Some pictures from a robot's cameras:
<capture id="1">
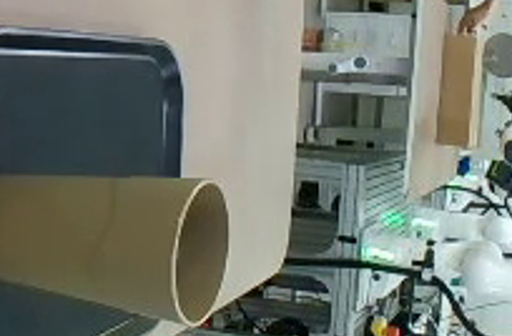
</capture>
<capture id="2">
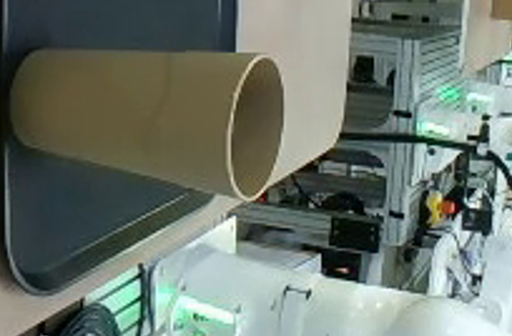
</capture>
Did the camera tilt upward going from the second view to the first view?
yes
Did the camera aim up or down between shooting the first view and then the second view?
down
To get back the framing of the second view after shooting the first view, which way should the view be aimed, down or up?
down
